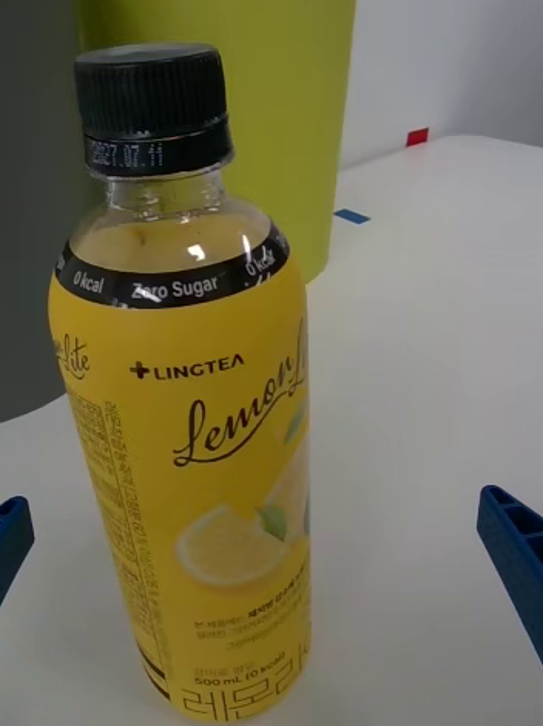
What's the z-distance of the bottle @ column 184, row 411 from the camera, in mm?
132 millimetres.
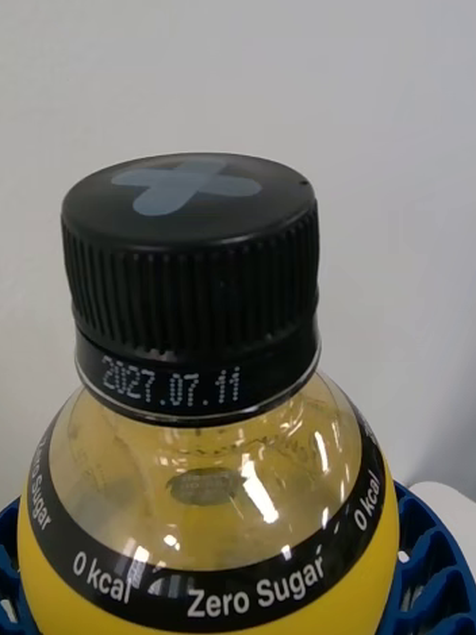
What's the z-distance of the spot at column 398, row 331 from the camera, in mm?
415 millimetres.
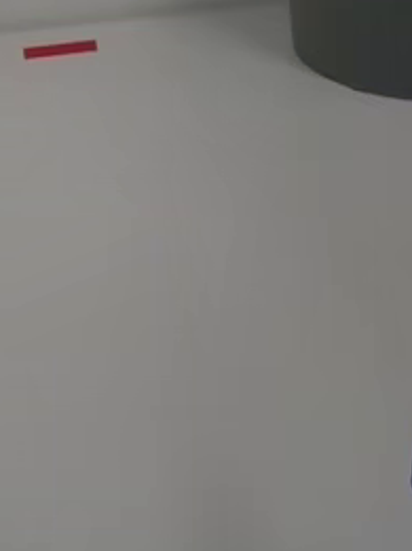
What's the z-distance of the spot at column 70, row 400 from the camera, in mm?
271 millimetres.
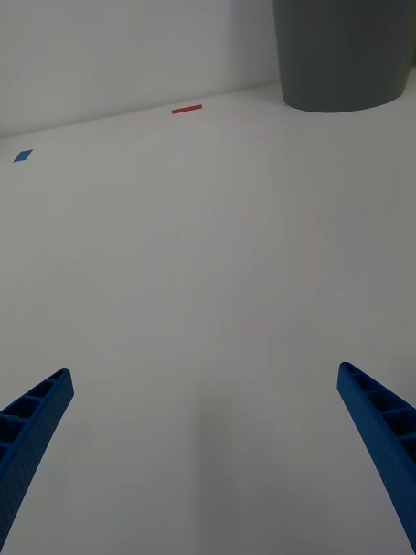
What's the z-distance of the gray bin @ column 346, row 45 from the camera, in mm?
384 millimetres.
